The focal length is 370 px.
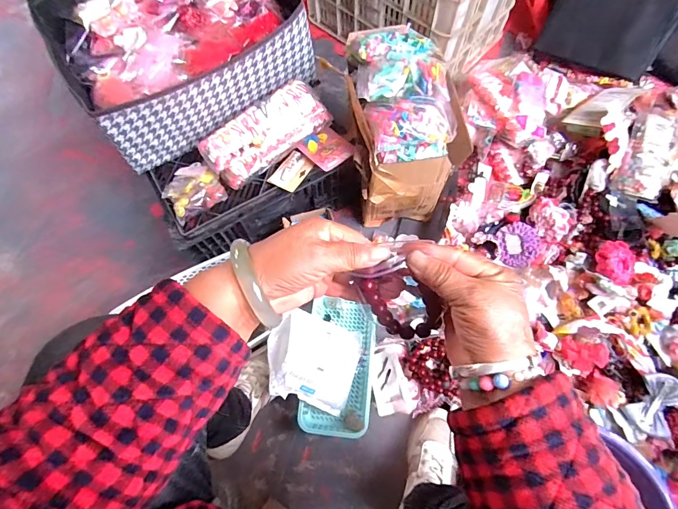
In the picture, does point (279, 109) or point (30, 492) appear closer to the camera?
point (30, 492)

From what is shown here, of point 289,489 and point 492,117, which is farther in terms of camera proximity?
point 492,117

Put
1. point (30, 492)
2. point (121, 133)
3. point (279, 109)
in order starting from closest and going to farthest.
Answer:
1. point (30, 492)
2. point (121, 133)
3. point (279, 109)

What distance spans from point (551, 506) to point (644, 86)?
47.51 inches

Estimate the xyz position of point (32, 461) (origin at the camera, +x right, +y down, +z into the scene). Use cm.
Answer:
(-18.6, 12.6, 22.6)

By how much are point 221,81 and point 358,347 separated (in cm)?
54.7

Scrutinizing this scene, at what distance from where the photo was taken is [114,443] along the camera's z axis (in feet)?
0.782

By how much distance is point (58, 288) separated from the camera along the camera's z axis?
86.6cm

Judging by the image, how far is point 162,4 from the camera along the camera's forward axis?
66.1 centimetres

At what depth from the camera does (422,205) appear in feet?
2.571

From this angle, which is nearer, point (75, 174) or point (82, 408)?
point (82, 408)

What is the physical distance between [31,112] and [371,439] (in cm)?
126.8

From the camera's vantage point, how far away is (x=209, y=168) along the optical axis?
0.671 m

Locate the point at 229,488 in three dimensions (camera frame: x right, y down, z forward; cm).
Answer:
(-19.7, 42.1, 66.8)

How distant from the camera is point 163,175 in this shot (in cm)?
73.7

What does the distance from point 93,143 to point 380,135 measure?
801 mm

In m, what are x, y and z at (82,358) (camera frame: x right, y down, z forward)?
(-0.175, 0.071, 0.254)

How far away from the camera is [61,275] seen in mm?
852

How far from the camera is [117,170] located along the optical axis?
3.052 ft

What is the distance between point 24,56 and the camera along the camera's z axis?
114.5 centimetres

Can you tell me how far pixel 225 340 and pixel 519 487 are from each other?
0.695 feet

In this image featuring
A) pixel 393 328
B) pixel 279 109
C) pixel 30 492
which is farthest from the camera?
pixel 279 109

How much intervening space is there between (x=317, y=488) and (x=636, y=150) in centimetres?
99.1
